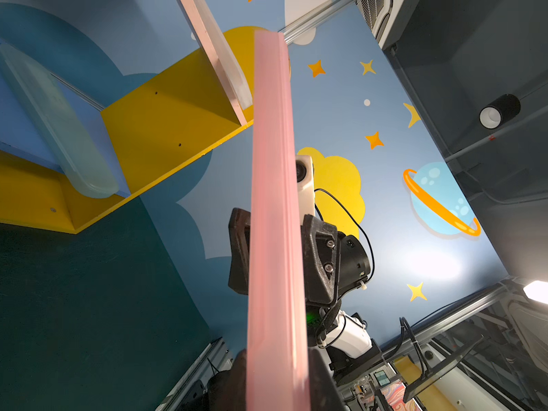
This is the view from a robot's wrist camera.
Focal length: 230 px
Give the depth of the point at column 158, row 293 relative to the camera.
24.1 inches
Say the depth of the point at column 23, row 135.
12.4 inches
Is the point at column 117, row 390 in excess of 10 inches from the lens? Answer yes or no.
yes
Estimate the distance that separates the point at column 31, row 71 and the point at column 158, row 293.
18.6 inches
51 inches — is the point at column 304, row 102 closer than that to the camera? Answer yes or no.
yes
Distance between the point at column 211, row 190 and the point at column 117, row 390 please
22.0 inches
